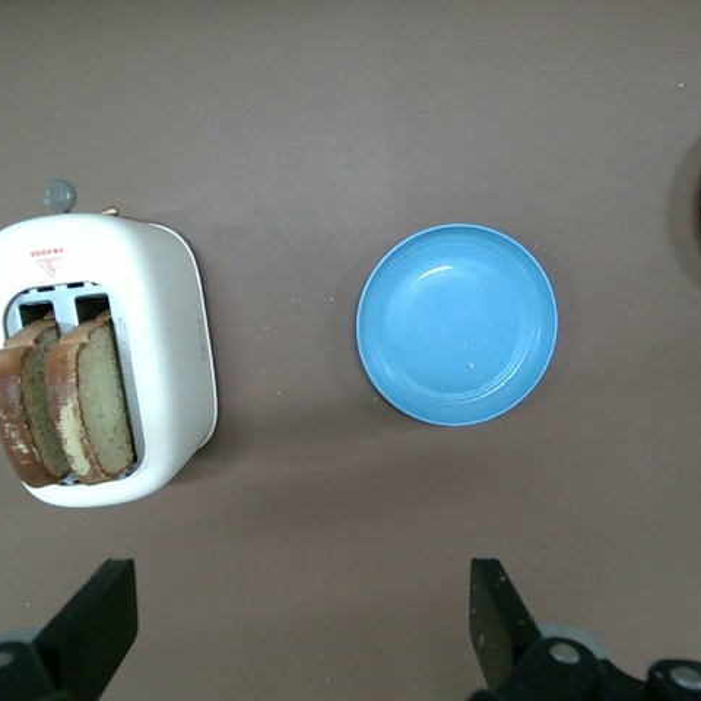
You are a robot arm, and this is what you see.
Which image direction, right or left, takes a centred tool toward the toaster?
(A) left
(B) right
-> (A) left
If one sentence says the toaster is not left of centre and another says the toaster is not right of centre, which sentence is wrong, the second or the first?
(A) the first
(B) the second
-> (A) the first
Pushing the blue plate at (457,307) from its right side in the image, would it travel toward the middle or the edge of the photo?
(A) the middle
(B) the edge
-> (A) the middle
